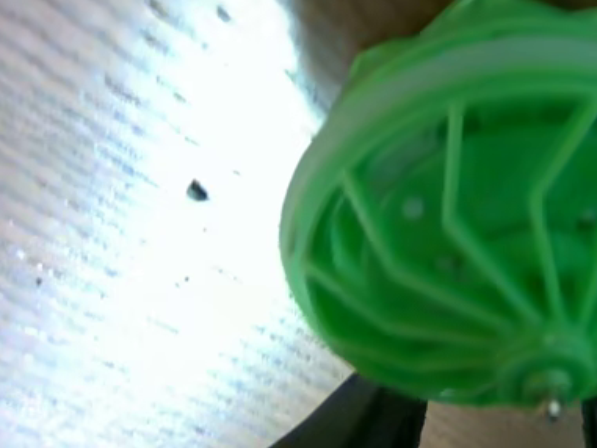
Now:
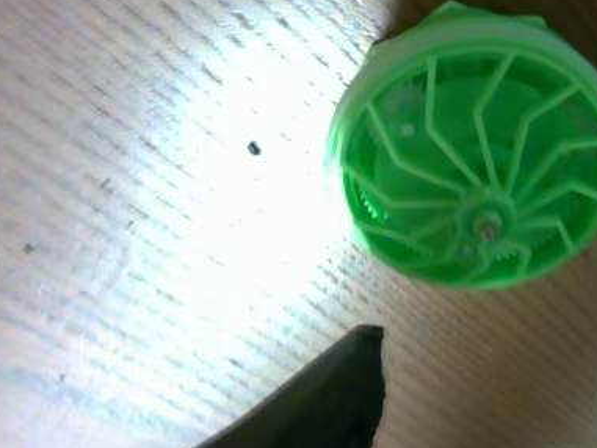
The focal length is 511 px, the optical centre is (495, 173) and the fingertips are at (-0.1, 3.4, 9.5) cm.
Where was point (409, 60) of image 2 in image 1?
[418, 103]
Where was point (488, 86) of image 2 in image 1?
[556, 154]
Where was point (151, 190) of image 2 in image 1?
[59, 243]
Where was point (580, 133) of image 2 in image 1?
out of view
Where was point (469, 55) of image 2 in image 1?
[524, 98]
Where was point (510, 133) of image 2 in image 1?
[579, 211]
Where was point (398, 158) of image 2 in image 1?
[396, 266]
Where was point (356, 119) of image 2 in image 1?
[324, 201]
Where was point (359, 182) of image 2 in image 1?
[332, 290]
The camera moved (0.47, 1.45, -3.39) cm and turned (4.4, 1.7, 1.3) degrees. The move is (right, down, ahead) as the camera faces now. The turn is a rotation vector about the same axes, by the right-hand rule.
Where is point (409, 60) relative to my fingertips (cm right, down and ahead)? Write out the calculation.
Same point in image 1: (418, 103)
Lens distortion: small
Corrected for the turn = (418, 103) rotated by (-4.4, -1.7, -1.3) degrees = (402, 144)
Parallax in y = 144 − 60 = 84 px
Pixels from centre = 144 − 173 = -29 px
Depth = (focal length × move down − pixels from centre × move ahead) / parallax = (511 × 1.45 − (-29) × (-3.39)) / 84 = (740.95 − 98.31) / 84 = 642.64 / 84 = 7.7 cm
Right of the camera = (x − centre x) × depth / focal length = (409 − 495) × 7.7 / 511 = -1.3 cm
Down from the camera = (y − centre y) × depth / focal length = (60 − 173) × 7.7 / 511 = -1.7 cm
From the fingertips = (right, down, depth) − fingertips = (-1.3, -1.7, 7.7) − (-0.1, 3.4, 9.5) = (-1.2, -5.1, -1.8) cm
Between the fingers? no
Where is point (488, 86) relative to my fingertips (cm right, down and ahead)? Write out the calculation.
Same point in image 1: (556, 154)
Lens distortion: small
Corrected for the turn = (556, 154) rotated by (-4.4, -1.7, -1.3) degrees = (541, 192)
Parallax in y = 192 − 86 = 106 px
Pixels from centre = 192 − 173 = 19 px
Depth = (focal length × move down − pixels from centre × move ahead) / parallax = (511 × 1.45 − 19 × (-3.39)) / 106 = (740.95 − (-64.41)) / 106 = 805.36 / 106 = 7.6 cm
Right of the camera = (x − centre x) × depth / focal length = (488 − 495) × 7.6 / 511 = -0.1 cm
Down from the camera = (y − centre y) × depth / focal length = (86 − 173) × 7.6 / 511 = -1.3 cm
From the fingertips = (right, down, depth) − fingertips = (-0.1, -1.3, 7.6) − (-0.1, 3.4, 9.5) = (0.0, -4.7, -1.9) cm
Between the fingers? no
